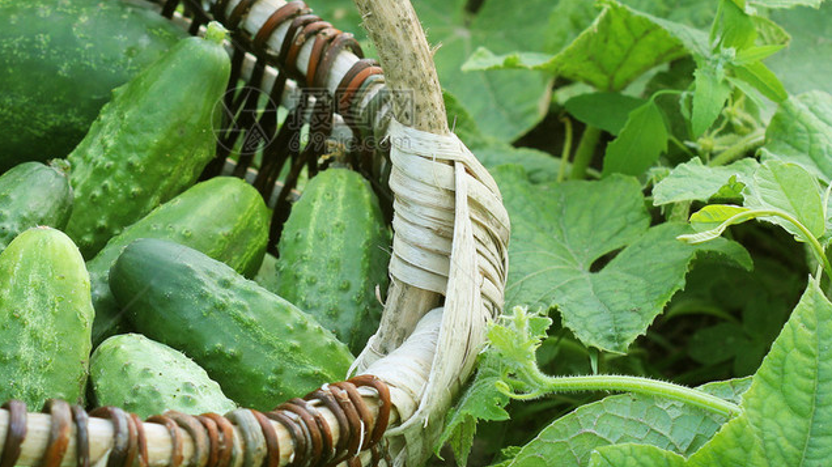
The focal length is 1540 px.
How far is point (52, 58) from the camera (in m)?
0.670
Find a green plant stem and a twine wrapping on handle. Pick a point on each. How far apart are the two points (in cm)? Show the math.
Green plant stem: pixel (631, 386), depth ~ 55.2 cm
Twine wrapping on handle: pixel (446, 266), depth ~ 55.7 cm
Difference in the image plane ~ 7.8 cm
Depth difference = 55.7 - 55.2 = 0.5 cm
Distance = sqrt(difference in the image plane**2 + depth difference**2) = sqrt(7.8**2 + 0.5**2) = 7.8 cm
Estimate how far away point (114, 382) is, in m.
0.550
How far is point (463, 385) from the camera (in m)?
0.556
